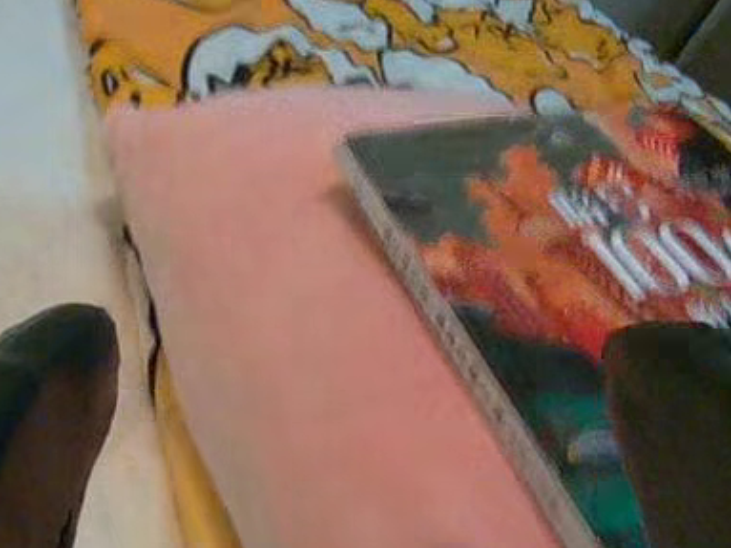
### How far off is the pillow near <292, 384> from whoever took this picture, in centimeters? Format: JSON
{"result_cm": 23.1}

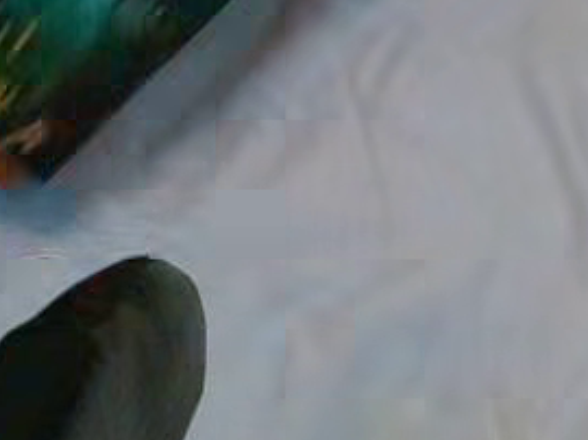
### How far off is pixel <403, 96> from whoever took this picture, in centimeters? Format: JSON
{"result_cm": 29.8}

